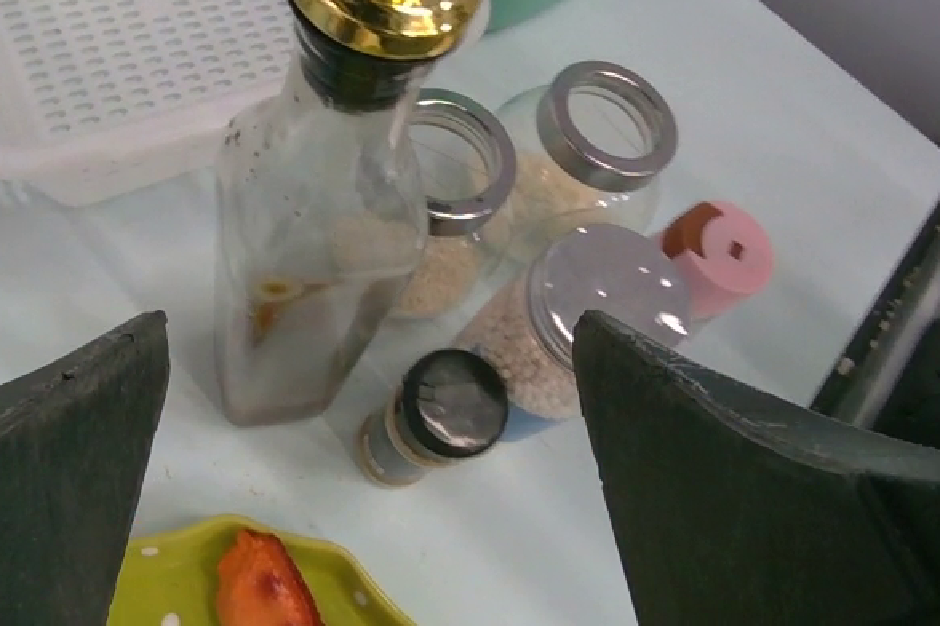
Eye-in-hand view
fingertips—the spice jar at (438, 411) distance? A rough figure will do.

11 cm

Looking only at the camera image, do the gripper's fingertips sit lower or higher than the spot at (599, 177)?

lower

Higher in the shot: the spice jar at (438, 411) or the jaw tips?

the jaw tips

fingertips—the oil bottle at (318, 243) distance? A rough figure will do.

3 cm

